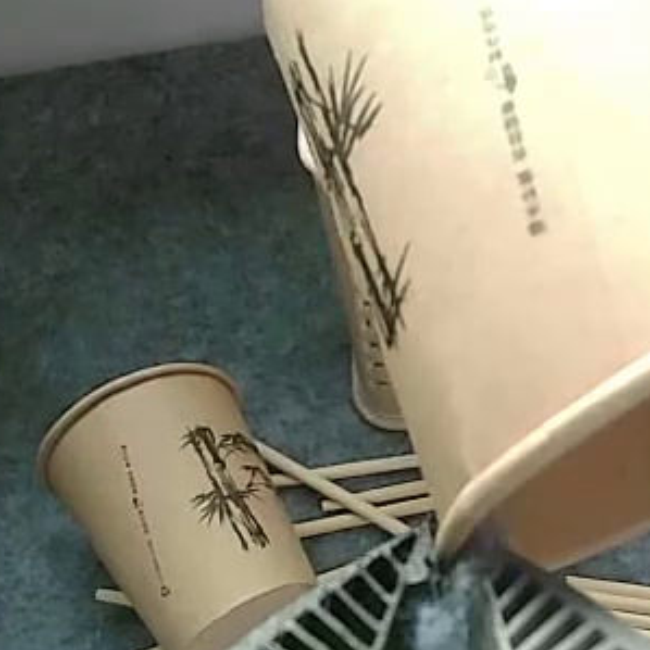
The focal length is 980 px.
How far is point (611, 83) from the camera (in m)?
0.113
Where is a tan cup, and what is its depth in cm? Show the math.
Location: (153, 464)
Endpoints: (102, 560), (256, 453)
Apparent span = √((256 - 102)² + (560 - 453)²) = 188 px
Actual span ≈ 6.0 cm
Depth = focal length × actual span / apparent span = 980 × 6.0 / 188 = 31.3 cm
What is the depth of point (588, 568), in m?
0.377
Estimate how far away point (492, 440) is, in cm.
11.0
